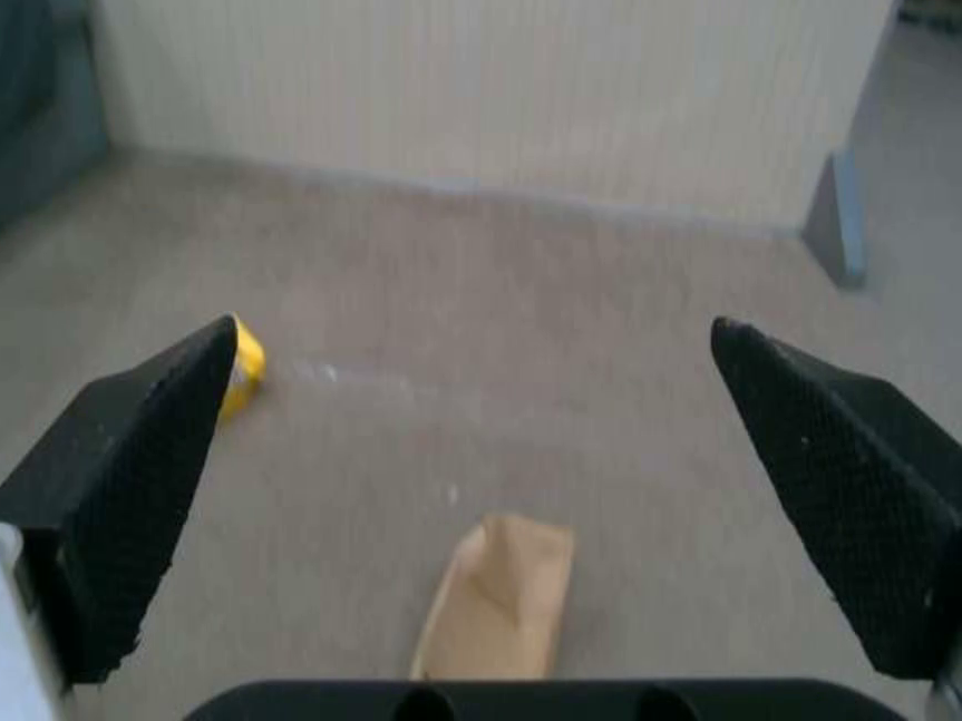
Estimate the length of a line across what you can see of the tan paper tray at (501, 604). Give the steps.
Real size ≈ 9.1 cm
Edge pixels: (437, 590), (561, 617)
Size in the image = √((561 − 437)² + (617 − 590)²) = 127 px
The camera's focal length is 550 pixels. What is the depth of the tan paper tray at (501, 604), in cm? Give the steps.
Depth = focal length × real size ÷ size in the image = 550 × 9.1 ÷ 127 = 39.4 cm
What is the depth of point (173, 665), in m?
0.38
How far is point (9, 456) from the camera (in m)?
0.50
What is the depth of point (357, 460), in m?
0.52
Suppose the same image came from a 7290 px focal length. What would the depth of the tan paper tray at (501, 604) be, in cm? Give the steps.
Depth = focal length × real size ÷ size in the image = 7290 × 9.1 ÷ 127 = 522.4 cm
